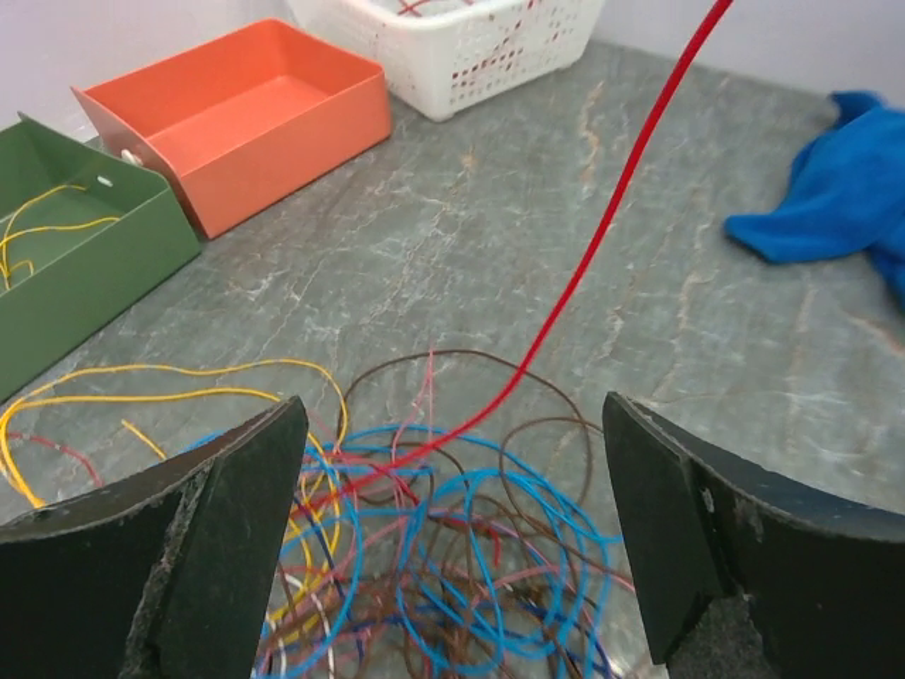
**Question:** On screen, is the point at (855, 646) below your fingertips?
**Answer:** yes

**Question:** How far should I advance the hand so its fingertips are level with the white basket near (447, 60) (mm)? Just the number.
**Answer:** 384

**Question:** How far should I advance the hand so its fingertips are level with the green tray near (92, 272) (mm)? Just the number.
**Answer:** 176

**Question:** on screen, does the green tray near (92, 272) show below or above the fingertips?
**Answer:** above

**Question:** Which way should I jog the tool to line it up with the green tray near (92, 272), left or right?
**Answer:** left

